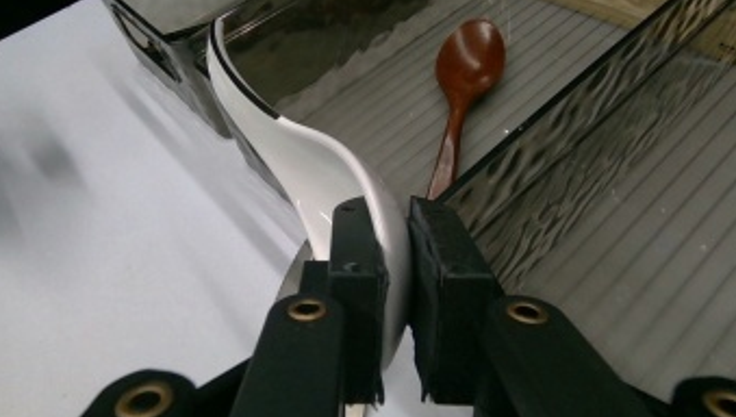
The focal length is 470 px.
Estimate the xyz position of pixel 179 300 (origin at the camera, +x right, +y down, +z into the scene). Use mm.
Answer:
(-97, 47, 238)

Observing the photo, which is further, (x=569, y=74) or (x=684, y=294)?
(x=569, y=74)

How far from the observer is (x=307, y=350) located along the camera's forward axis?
6.0 centimetres

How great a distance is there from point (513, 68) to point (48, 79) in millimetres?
375

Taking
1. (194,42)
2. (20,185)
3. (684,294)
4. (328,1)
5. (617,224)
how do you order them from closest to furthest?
(684,294) < (617,224) < (194,42) < (328,1) < (20,185)

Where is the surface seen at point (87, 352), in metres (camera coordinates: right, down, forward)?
(-0.139, 0.072, 0.228)

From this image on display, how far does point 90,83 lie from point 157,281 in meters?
0.220

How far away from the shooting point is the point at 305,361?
0.192ft

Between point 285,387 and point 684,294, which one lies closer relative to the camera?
point 285,387

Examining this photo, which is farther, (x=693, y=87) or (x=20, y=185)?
(x=20, y=185)

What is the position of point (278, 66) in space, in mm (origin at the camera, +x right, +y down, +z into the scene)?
(-55, -88, 287)

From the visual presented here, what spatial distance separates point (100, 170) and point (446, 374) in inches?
11.94

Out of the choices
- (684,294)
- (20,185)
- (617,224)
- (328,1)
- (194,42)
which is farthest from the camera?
(20,185)

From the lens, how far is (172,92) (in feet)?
1.136

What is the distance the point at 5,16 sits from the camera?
0.487 m

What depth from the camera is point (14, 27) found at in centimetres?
49.5

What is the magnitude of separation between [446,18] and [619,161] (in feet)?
0.591

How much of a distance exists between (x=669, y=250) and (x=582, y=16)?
18.5 cm

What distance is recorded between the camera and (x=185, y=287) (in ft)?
0.793

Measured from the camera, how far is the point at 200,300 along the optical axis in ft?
0.772

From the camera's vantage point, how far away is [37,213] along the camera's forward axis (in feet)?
0.957

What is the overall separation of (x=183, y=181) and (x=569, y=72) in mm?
248

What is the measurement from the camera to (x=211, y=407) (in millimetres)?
61
